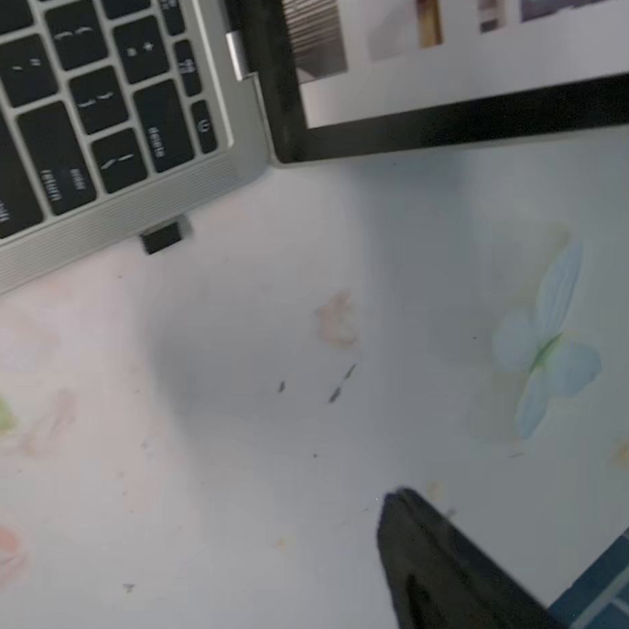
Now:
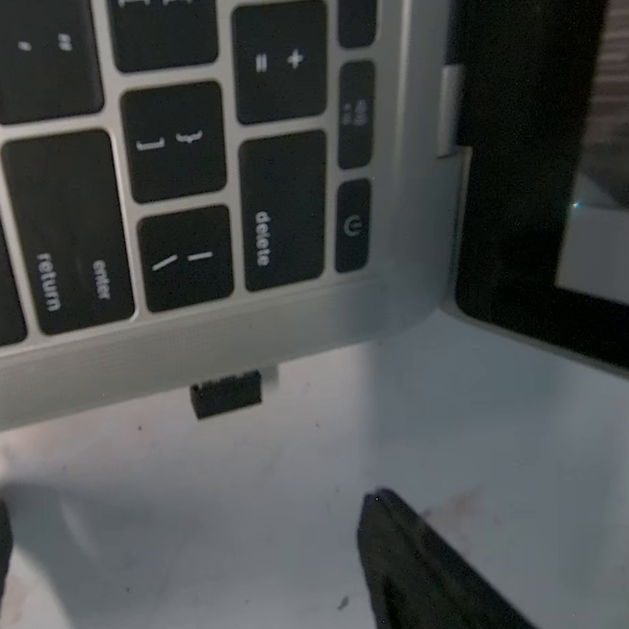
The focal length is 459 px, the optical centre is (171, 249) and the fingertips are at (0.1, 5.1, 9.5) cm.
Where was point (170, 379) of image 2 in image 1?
[126, 231]
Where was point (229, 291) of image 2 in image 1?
[146, 174]
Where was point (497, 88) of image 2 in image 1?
[255, 37]
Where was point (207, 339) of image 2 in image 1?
[141, 203]
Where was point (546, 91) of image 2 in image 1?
[270, 33]
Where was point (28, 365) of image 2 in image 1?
[48, 233]
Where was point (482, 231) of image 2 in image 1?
[272, 114]
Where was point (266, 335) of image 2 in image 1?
[173, 196]
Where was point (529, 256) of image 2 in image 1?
[293, 118]
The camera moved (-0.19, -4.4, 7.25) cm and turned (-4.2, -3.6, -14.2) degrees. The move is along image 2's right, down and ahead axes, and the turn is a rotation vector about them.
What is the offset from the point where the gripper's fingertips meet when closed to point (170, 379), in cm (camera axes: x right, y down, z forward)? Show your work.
Same point in image 1: (126, 231)
Lens distortion: small
With the camera's turn undone = (126, 231) rotated by (4.2, 3.6, 14.2) degrees = (164, 191)
Disparity in y = 191 - 379 = -188 px
Pixels from centre = 191 - 249 = -58 px
Depth = (focal length × move down - pixels from centre × move ahead) / disparity = (459 × (-4.4) - (-58) × 7.25) / (-188) = (-2019.6 - (-420.5)) / (-188) = -1599.1 / (-188) = 8.5 cm
Right of the camera = (x - centre x) × depth / focal length = (170 - 171) × 8.5 / 459 = 0.0 cm
Down from the camera = (y - centre y) × depth / focal length = (379 - 249) × 8.5 / 459 = 2.4 cm
Offset = (right, down, depth) - fingertips = (0.0, 2.4, 8.5) - (0.1, 5.1, 9.5) = (-0.1, -2.7, -1.0) cm
Between the fingers? no
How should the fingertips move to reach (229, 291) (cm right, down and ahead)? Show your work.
Same point in image 1: (146, 174)
Lens distortion: small, but non-square pixels can throw off triangulation
Depth ≈ 8.8 cm
Right of the camera = (x - centre x) × depth / focal length = (229 - 171) × 8.8 / 459 = 1.1 cm
Down from the camera = (y - centre y) × depth / focal length = (291 - 249) × 8.8 / 459 = 0.8 cm
Offset = (right, down, depth) - fingertips = (1.1, 0.8, 8.8) - (0.1, 5.1, 9.5) = (1.0, -4.3, -0.7) cm
Between the fingers? no
